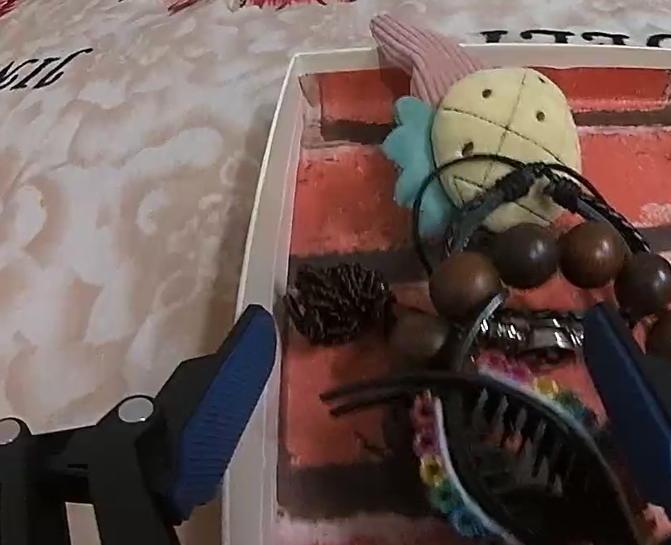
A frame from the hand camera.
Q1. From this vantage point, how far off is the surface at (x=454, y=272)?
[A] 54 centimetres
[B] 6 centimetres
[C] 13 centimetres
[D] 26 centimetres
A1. [C] 13 centimetres

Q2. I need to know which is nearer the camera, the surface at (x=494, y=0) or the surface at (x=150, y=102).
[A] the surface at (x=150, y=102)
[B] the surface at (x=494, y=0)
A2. [A] the surface at (x=150, y=102)

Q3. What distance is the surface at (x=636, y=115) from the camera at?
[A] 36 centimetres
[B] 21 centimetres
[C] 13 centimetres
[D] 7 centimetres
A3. [B] 21 centimetres

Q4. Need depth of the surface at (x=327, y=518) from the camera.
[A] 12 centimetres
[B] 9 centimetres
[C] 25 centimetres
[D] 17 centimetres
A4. [A] 12 centimetres

